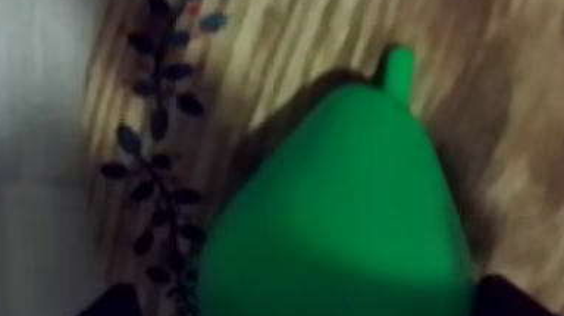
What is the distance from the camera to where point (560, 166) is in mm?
178

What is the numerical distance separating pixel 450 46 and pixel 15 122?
0.470ft

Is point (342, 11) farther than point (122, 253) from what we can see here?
No

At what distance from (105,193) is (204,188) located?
34 millimetres

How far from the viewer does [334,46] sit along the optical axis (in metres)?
0.17

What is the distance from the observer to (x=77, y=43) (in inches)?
6.59

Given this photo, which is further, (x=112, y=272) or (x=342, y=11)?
(x=112, y=272)

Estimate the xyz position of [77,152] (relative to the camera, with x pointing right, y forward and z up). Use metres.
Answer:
(-0.068, 0.179, 0.001)

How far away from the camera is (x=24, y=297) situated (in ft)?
0.66

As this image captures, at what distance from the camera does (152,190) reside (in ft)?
0.60

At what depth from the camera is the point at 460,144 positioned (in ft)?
0.57

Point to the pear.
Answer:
(334, 237)

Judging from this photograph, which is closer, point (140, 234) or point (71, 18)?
point (71, 18)

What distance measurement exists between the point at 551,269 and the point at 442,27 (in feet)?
0.33

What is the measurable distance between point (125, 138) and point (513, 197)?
0.13 metres

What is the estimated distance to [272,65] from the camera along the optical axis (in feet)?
0.55

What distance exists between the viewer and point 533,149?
6.91 inches

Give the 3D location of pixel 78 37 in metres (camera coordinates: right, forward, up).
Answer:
(-0.064, 0.167, 0.037)
